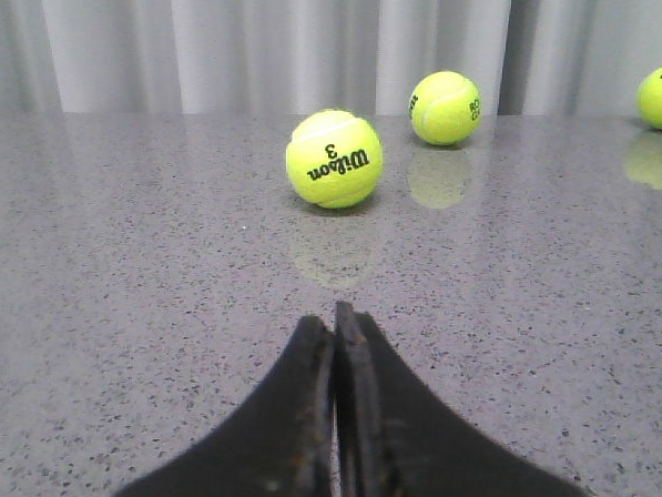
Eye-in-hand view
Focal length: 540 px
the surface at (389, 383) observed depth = 8.6 cm.
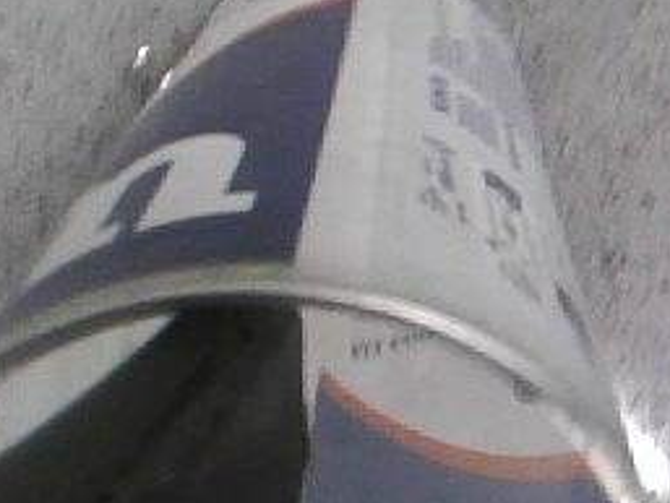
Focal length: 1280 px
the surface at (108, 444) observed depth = 8.5 cm.
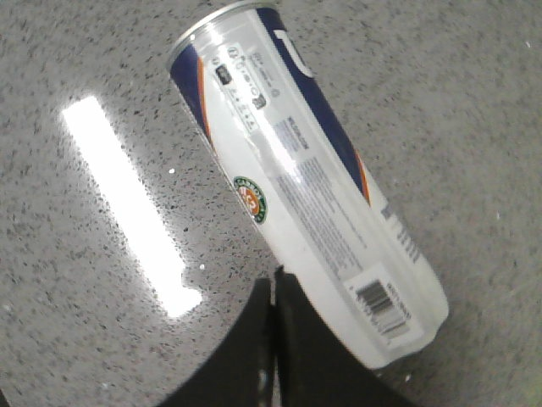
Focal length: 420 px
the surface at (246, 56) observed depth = 18.0 cm.
